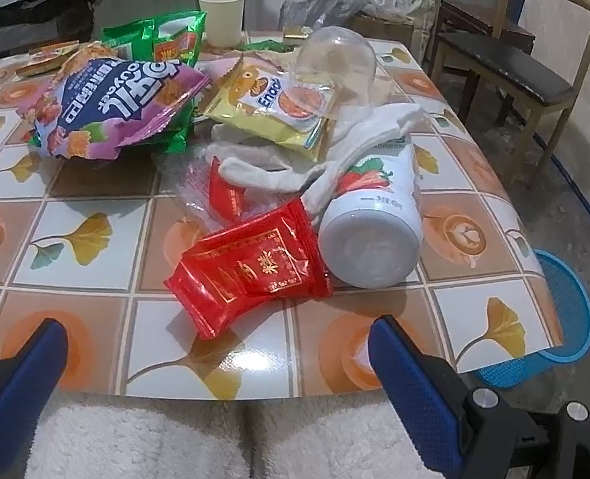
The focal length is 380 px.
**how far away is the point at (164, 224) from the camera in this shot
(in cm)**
27.4 centimetres from the camera.

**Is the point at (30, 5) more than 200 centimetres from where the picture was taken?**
no

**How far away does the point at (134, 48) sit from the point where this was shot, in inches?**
Estimated at 14.3 inches.

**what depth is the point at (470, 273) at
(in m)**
It's about 0.273 metres away.

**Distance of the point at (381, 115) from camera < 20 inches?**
yes

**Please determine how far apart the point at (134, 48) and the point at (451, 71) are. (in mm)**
approx 1763 millimetres

